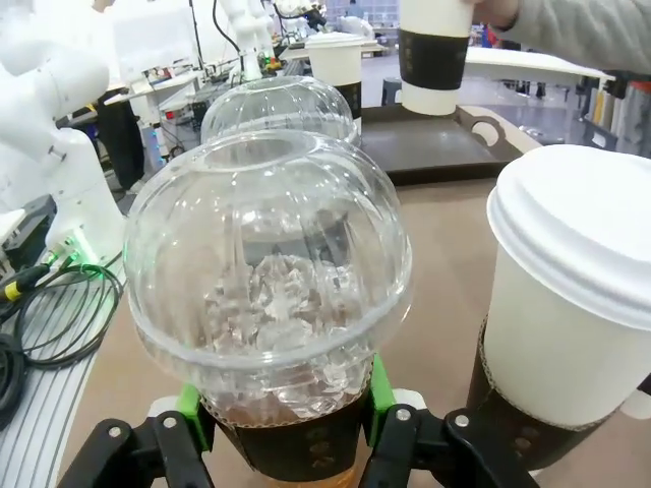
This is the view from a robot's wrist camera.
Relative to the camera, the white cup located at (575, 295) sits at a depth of 2.9 in.
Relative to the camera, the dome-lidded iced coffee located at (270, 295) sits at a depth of 3.2 in.
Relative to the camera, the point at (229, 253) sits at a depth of 3.2 in.
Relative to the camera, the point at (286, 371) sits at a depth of 3.2 in.
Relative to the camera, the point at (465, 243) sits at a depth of 13.4 in.
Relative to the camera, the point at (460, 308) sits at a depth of 10.9 in.
